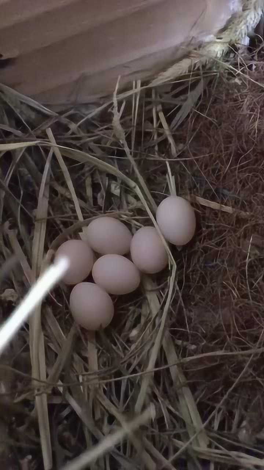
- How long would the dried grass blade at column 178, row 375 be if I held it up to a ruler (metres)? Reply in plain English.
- Around 0.184 meters, longest side.
